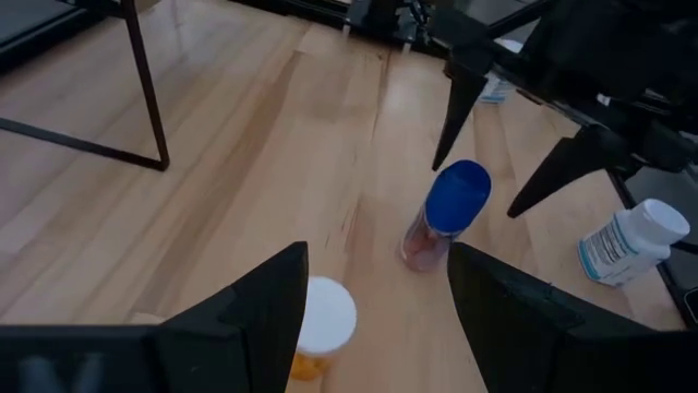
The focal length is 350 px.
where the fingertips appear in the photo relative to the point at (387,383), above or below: above
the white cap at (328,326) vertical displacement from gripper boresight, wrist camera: down: 8 centimeters
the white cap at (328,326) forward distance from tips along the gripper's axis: 6 centimeters
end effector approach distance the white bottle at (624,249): 19 centimeters
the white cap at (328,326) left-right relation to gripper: left
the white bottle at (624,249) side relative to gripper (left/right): right
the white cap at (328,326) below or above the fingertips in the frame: below
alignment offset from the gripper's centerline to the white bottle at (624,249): right: 24 centimeters; down: 10 centimeters
